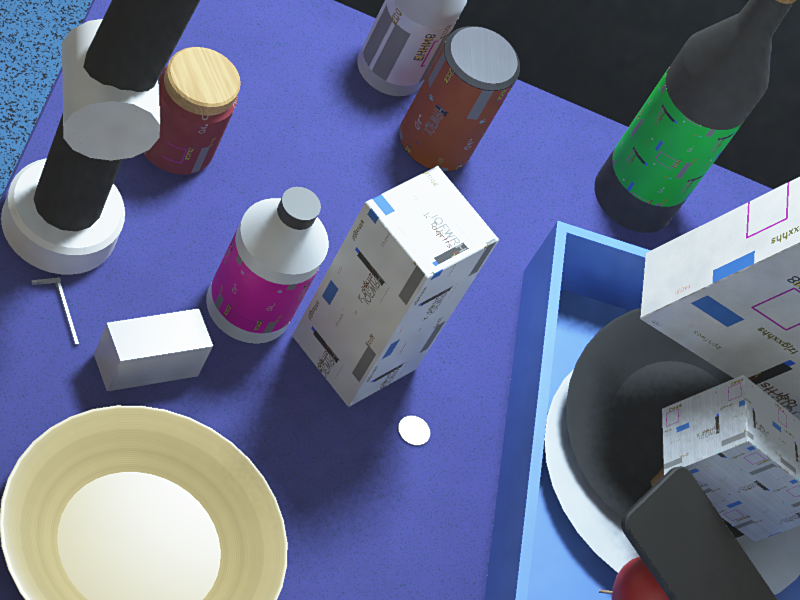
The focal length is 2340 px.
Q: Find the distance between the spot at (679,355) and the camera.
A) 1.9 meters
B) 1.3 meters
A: A
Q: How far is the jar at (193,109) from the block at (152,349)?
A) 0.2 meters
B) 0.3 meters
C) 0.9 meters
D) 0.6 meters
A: A
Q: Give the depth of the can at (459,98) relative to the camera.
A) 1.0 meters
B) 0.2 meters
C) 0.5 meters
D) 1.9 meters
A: D
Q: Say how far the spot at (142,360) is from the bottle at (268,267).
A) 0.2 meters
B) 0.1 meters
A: B
